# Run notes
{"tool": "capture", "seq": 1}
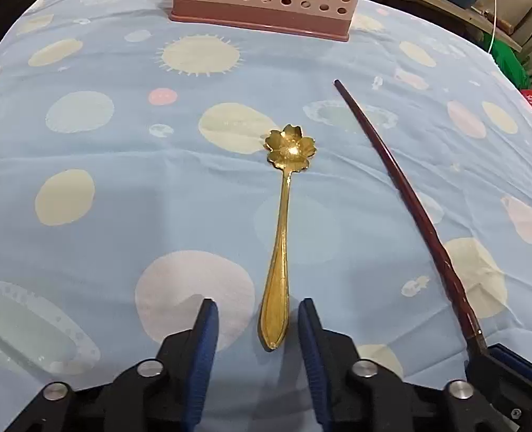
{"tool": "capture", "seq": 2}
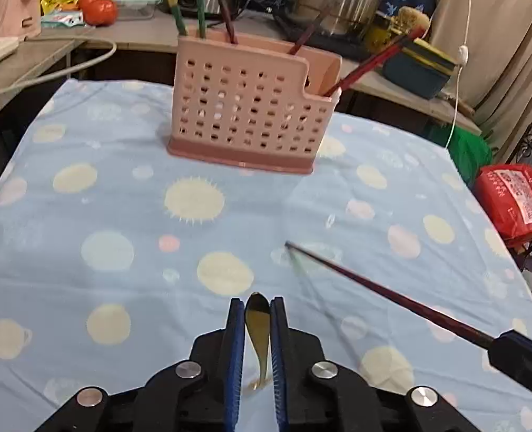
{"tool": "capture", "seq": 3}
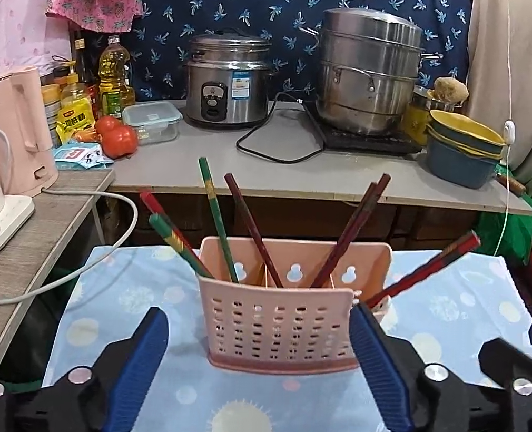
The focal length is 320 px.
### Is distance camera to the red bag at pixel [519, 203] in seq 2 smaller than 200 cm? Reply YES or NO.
YES

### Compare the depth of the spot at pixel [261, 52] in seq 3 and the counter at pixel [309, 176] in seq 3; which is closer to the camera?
The counter at pixel [309, 176] in seq 3, it seems.

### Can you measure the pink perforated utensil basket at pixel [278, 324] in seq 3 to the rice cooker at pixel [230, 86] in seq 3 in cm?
About 67.7 cm.

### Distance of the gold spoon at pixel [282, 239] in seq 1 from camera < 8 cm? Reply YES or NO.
NO

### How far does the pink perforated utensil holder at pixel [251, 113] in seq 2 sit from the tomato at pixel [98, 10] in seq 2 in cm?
About 60.5 cm.

